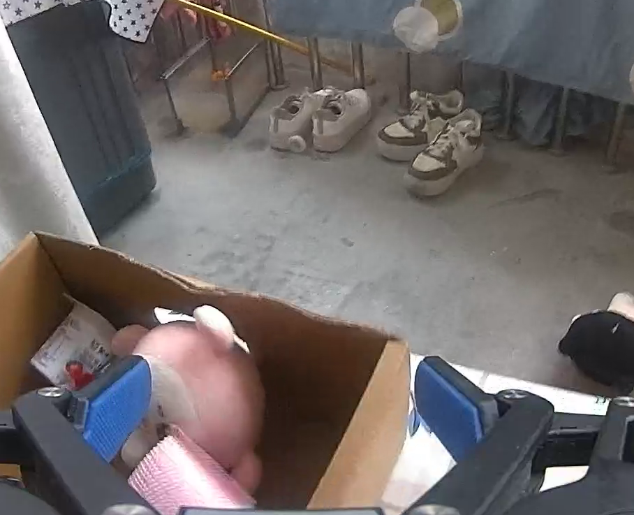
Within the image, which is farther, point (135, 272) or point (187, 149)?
point (187, 149)

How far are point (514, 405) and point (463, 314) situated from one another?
36.56 inches

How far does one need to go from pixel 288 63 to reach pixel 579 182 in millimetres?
1001

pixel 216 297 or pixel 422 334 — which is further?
pixel 422 334

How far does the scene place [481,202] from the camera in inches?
46.85

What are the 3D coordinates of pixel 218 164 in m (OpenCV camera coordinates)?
(-0.270, -0.257, 1.407)

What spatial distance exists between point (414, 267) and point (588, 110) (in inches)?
25.24

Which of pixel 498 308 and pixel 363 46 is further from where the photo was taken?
pixel 363 46

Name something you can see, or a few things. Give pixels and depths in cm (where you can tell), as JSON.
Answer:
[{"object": "box", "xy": [358, 411], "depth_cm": 22.9}, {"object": "black plush", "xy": [608, 347], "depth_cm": 79.0}, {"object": "sponge", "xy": [183, 478]}]

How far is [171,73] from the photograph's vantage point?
1.470 m

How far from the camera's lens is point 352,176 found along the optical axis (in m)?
1.311

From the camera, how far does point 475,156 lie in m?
1.216

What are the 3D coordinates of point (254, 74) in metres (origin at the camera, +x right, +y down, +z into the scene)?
(-0.201, -0.605, 1.639)

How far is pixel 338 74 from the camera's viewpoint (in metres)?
1.584

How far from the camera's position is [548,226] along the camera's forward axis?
111.0 centimetres

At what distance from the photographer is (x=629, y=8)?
0.896 meters

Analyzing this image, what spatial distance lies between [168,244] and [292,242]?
297mm

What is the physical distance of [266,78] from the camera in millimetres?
1656
